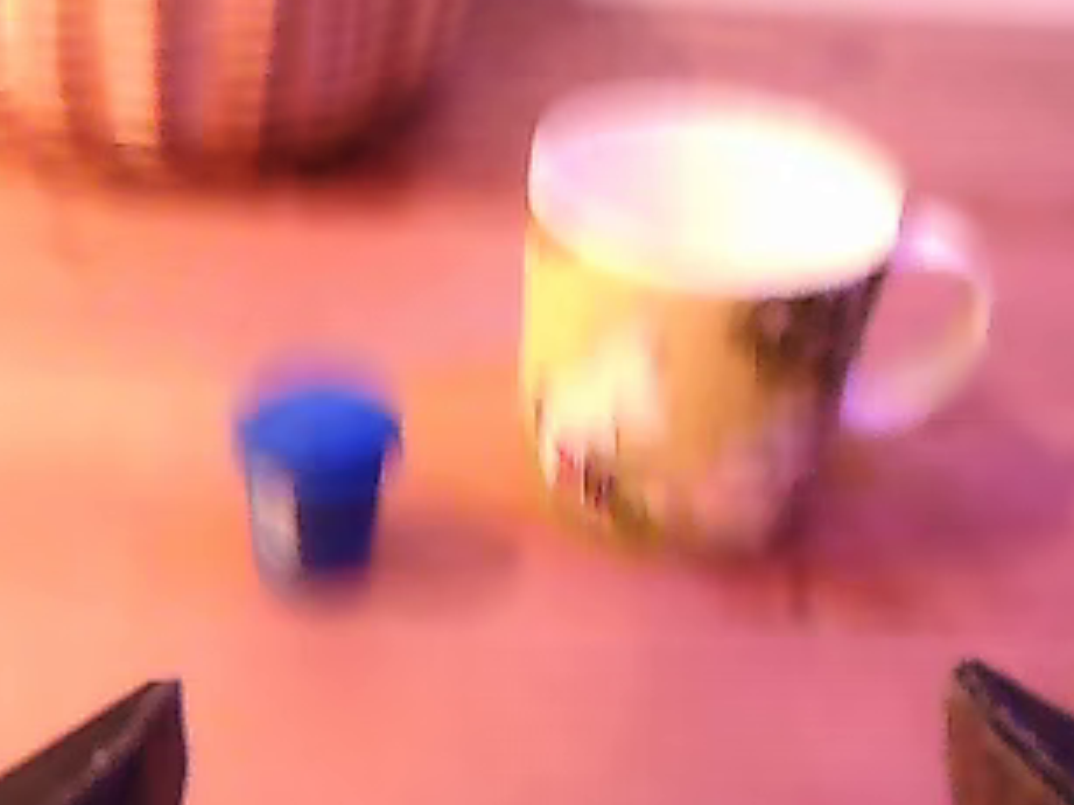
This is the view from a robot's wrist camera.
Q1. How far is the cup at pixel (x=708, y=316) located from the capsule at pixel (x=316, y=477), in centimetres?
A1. 8.5 cm

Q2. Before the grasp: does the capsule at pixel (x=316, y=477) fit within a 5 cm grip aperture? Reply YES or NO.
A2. YES

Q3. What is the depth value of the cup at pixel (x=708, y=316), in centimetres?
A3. 31.9 cm

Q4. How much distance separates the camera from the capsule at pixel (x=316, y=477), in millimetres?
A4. 314 mm

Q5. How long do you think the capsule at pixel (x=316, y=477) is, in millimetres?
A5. 45 mm

